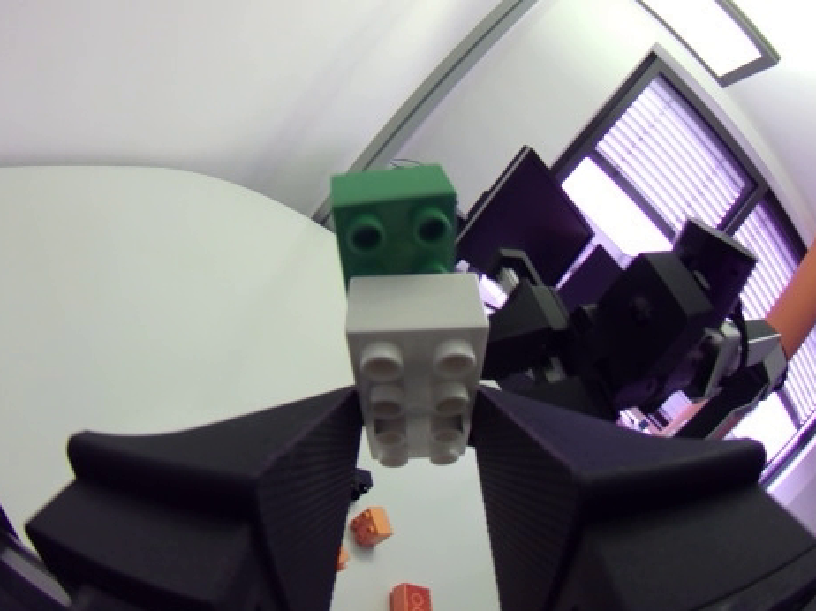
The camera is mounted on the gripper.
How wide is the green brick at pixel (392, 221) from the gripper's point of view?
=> about 2.9 centimetres
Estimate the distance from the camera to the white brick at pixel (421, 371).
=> about 9.5 centimetres
